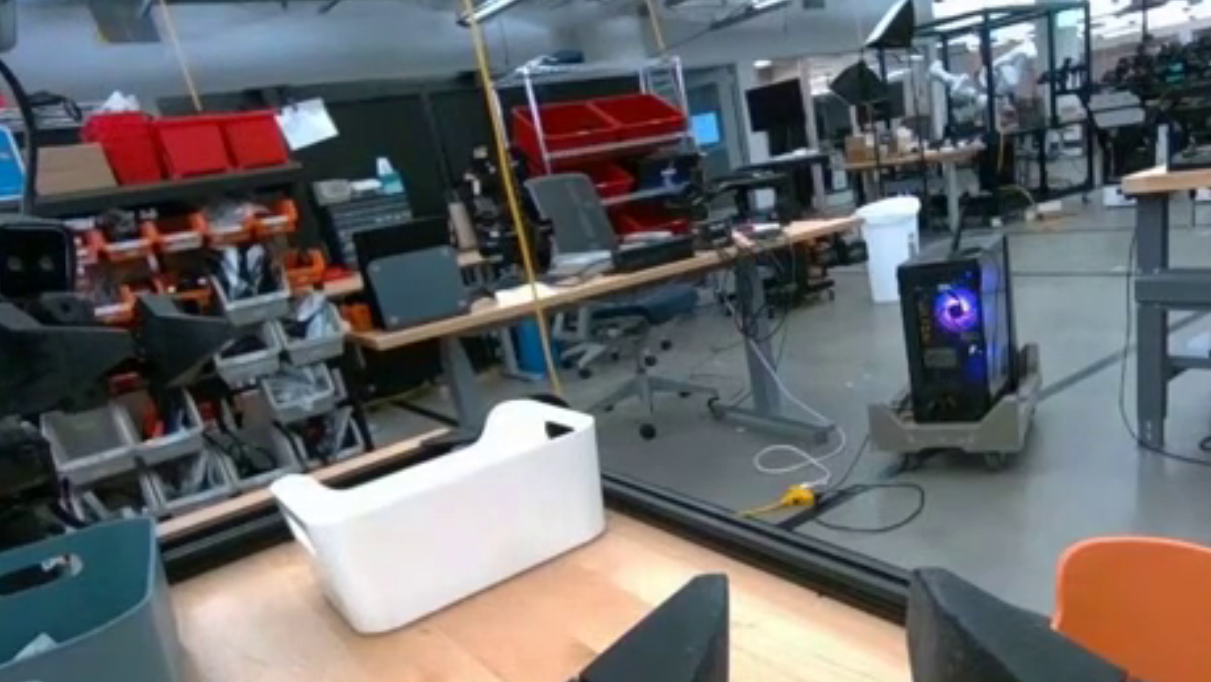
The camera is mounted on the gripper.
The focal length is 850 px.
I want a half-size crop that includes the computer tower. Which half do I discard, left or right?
Left.
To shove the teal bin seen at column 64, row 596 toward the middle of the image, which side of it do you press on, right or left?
Left.
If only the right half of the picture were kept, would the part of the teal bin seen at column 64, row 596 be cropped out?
Yes.
